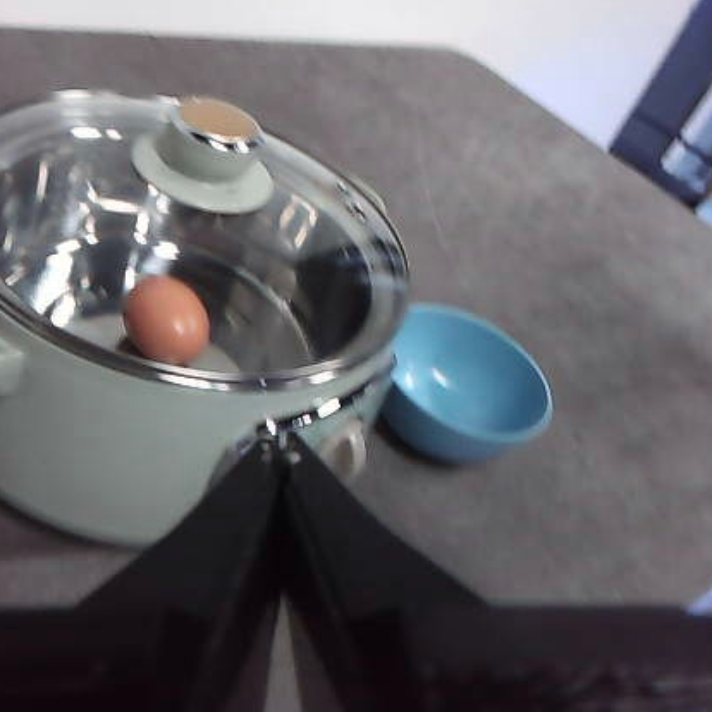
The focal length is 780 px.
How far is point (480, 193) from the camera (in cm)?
83.3
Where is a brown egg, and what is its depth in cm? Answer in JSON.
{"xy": [165, 319], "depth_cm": 41.3}
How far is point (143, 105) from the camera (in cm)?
46.0
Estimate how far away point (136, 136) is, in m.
0.454
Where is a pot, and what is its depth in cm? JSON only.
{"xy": [114, 405], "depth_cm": 31.4}
